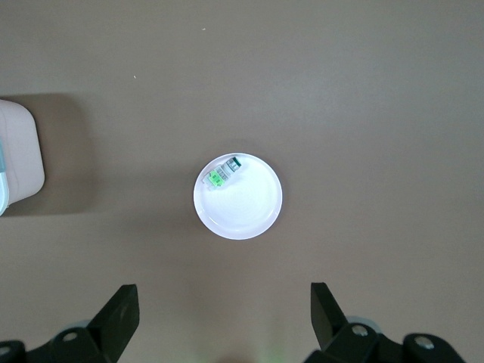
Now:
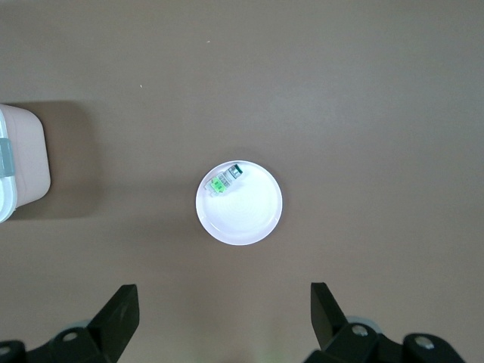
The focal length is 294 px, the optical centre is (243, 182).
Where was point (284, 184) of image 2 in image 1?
[284, 176]
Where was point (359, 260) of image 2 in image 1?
[361, 253]
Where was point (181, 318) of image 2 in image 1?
[181, 312]
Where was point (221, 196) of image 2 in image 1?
[219, 189]
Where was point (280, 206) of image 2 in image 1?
[280, 199]
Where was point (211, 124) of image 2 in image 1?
[208, 115]
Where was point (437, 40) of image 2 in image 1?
[443, 24]
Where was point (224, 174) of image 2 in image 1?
[222, 167]
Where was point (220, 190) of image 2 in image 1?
[218, 183]
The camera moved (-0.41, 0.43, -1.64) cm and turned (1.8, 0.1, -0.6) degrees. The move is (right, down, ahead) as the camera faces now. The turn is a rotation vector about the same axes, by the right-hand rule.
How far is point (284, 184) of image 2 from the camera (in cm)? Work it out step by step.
In image 1: (284, 176)
Lens distortion: small
With the camera's turn undone = (284, 176) rotated by (-1.8, -0.1, 0.6) degrees = (283, 186)
Disparity in y = 186 − 184 = 2 px, too small to triangulate
Estimated depth ≈ 63.3 cm
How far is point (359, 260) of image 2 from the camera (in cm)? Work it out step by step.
In image 1: (361, 253)
Lens distortion: small
With the camera's turn undone = (361, 253) rotated by (-1.8, -0.1, 0.6) degrees = (361, 264)
Disparity in y = 264 − 260 = 4 px, too small to triangulate
Estimated depth ≈ 65.2 cm
